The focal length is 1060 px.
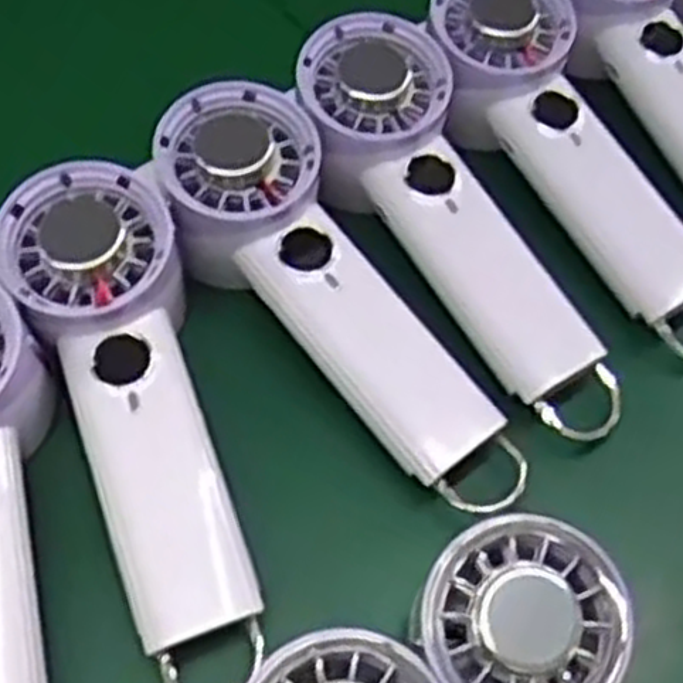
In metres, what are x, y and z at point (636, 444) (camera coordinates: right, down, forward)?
(0.119, 0.041, 0.424)

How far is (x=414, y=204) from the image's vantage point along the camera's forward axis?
0.425 metres

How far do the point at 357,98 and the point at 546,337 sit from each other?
0.399 ft

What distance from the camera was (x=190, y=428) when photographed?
0.380 m

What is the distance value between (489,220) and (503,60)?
7.2cm

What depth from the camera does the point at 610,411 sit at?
0.414m

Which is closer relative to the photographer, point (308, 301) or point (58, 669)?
point (58, 669)

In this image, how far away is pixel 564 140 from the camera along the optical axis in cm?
44.3

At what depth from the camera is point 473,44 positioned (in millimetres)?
447

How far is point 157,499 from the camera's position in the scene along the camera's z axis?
0.368 meters

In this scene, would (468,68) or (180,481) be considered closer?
(180,481)

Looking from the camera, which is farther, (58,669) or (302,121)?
(302,121)

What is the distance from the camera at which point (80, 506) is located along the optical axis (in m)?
0.384

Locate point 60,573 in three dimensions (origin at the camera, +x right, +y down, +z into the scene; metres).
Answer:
(-0.096, 0.079, 0.377)

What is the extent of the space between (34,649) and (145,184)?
6.49 inches

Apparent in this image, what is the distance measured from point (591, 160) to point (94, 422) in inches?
8.93

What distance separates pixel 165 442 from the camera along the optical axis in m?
0.373

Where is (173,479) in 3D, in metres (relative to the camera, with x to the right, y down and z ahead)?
(-0.057, 0.047, 0.369)

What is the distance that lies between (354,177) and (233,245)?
6.2cm

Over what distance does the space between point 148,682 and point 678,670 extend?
19.5 centimetres

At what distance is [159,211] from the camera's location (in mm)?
398
